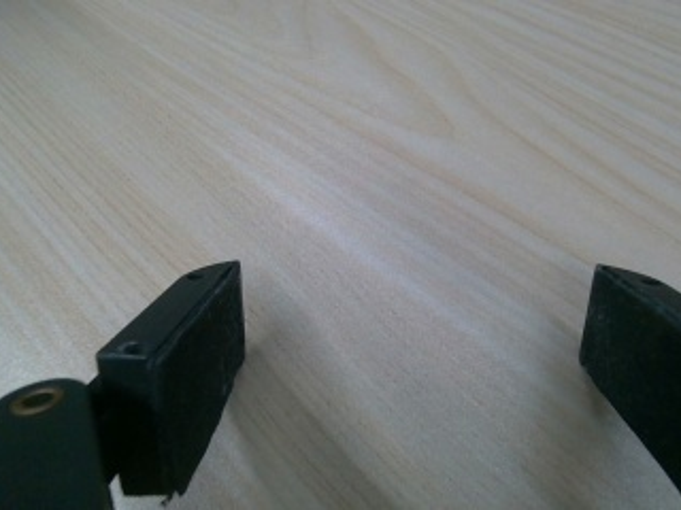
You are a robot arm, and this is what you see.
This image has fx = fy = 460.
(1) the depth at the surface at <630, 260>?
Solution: About 11.4 centimetres.
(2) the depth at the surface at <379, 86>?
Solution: About 14.8 centimetres.
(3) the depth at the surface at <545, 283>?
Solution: About 11.3 centimetres.
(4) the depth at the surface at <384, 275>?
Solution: About 11.6 centimetres.
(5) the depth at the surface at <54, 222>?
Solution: About 12.9 centimetres.
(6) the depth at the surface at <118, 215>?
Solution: About 12.9 centimetres.
